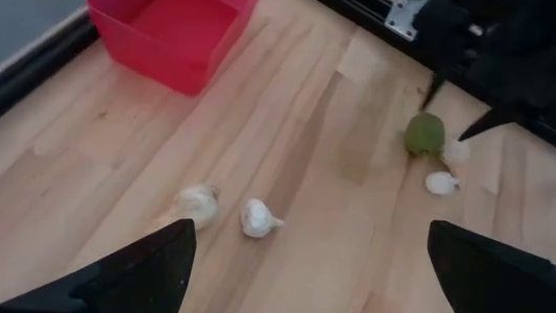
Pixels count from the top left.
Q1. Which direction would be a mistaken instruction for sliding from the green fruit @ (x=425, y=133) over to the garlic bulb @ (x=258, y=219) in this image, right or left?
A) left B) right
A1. B)

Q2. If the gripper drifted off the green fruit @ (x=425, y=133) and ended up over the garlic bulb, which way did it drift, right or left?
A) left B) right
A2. A)

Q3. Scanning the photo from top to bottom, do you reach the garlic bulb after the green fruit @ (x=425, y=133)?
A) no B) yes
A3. B)

